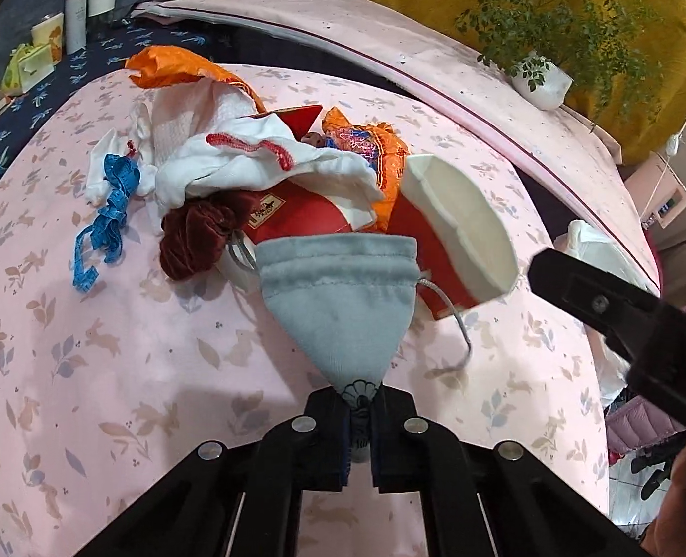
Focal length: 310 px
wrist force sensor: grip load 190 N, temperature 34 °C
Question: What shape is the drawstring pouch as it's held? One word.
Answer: Triangular

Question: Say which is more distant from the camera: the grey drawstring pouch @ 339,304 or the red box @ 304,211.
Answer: The red box

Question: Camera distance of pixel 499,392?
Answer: 19 centimeters

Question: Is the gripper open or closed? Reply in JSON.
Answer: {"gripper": "closed"}

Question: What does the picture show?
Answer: A black gripper holds a small fabric item over a table with a patterned pink cloth, near a pile of fabric items and wrappers, with a potted plant in the background.

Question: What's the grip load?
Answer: 190 N

